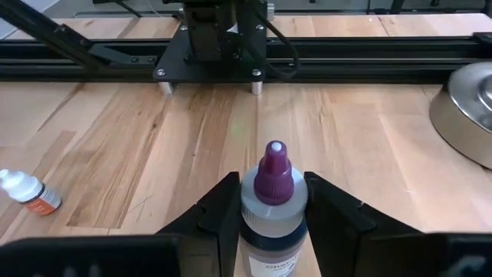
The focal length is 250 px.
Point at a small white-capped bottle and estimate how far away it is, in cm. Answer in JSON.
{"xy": [26, 189], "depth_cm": 17.5}
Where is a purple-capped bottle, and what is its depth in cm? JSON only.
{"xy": [274, 188], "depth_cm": 8.7}
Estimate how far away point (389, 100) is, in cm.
27.9
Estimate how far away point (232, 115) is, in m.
0.27
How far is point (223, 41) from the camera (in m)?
0.27
